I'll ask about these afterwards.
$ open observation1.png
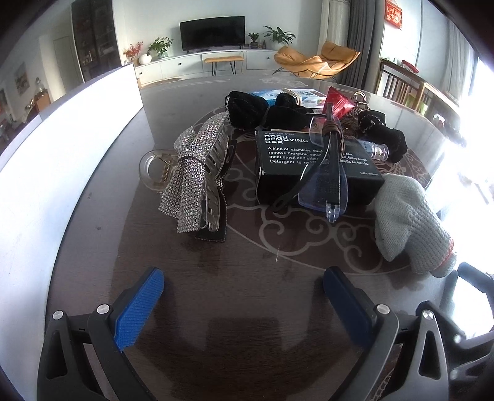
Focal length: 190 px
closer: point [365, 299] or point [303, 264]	Point [365, 299]
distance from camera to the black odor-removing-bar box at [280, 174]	12 centimeters
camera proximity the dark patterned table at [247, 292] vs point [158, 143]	The dark patterned table at [247, 292]
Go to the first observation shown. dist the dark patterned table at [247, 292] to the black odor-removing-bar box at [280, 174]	8 centimeters
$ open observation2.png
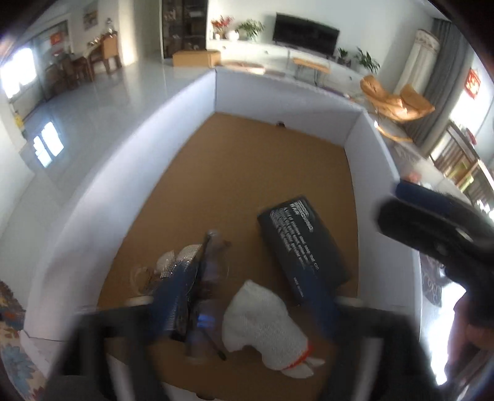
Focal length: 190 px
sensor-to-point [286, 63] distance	185 centimeters
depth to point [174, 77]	163 centimeters
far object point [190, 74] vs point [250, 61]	Point [250, 61]
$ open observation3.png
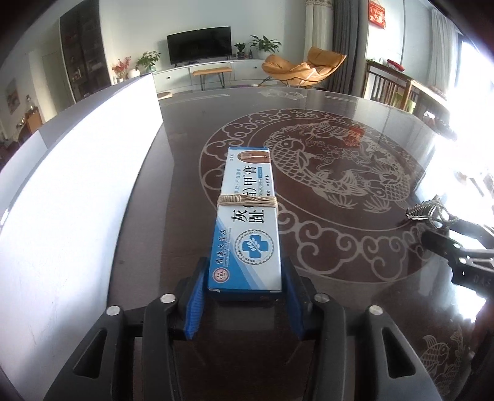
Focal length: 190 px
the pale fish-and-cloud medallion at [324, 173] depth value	19 centimeters
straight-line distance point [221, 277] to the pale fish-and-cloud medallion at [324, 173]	15 centimeters
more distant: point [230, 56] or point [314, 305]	Point [230, 56]
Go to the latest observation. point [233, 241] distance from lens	11 centimeters
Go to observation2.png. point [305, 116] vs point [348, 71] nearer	Point [305, 116]
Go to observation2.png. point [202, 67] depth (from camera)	190 centimeters
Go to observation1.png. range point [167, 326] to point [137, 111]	37 centimeters
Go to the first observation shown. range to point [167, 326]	10 centimeters
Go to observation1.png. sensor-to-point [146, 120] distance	27 centimeters
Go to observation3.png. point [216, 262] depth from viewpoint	11 centimeters
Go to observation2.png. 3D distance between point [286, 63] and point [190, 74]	127 centimeters
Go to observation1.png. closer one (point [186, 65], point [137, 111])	Point [137, 111]
